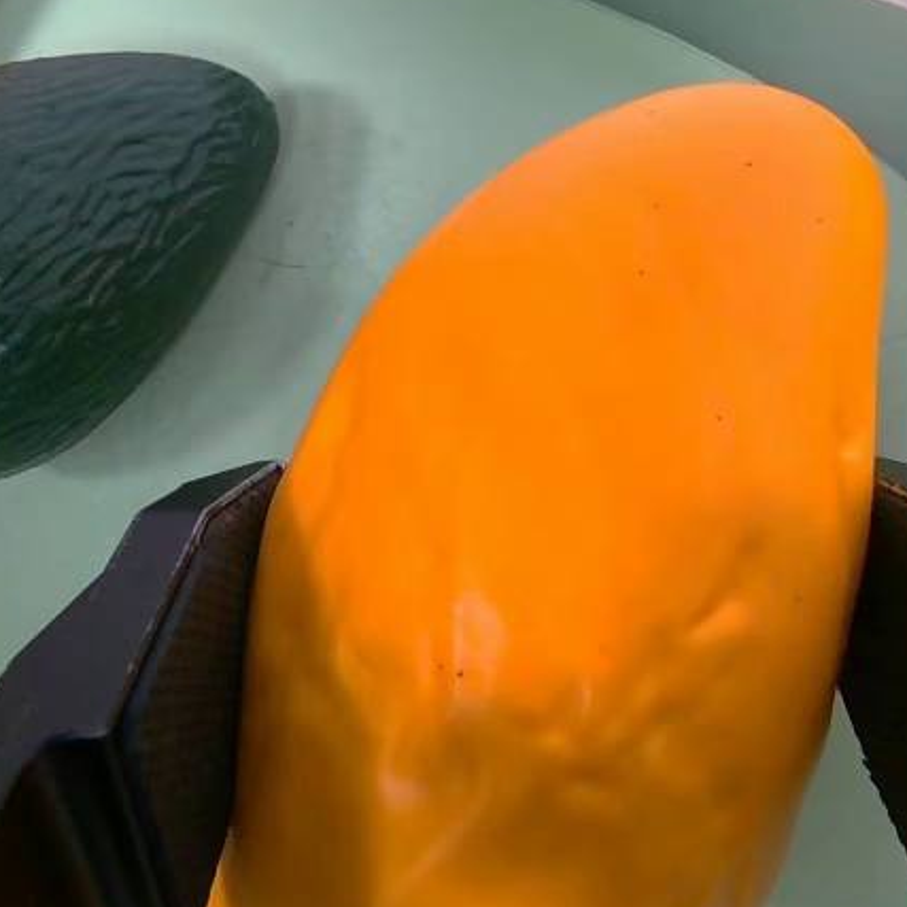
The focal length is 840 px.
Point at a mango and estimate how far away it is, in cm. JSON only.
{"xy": [570, 527], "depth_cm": 6.5}
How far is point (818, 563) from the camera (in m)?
0.07
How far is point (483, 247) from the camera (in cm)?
7.7
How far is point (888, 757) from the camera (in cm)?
7.6
